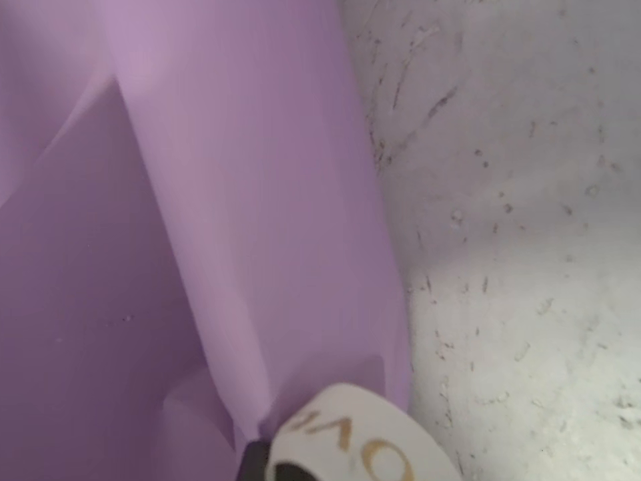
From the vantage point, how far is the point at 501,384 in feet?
0.483

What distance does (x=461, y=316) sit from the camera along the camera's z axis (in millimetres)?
150

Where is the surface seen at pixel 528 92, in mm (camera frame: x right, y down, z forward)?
(55, -38, 126)

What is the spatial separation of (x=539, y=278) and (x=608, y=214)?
2.3 centimetres

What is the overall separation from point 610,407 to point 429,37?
0.354ft

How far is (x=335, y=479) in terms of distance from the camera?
80 mm

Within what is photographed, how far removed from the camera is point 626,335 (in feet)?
0.417

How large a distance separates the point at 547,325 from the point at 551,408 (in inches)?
0.91

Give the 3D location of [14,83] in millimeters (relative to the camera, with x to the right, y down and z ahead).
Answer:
(-117, -56, 156)

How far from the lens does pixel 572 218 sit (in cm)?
12.8

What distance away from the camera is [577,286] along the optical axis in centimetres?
13.1

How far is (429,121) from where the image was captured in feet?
0.467

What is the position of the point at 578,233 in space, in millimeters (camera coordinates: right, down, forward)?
(67, -2, 128)

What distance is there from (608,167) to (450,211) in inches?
1.61

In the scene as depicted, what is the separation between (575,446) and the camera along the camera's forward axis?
0.140 meters

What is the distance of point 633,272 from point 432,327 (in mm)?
56

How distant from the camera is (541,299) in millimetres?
136

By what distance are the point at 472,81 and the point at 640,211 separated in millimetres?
52
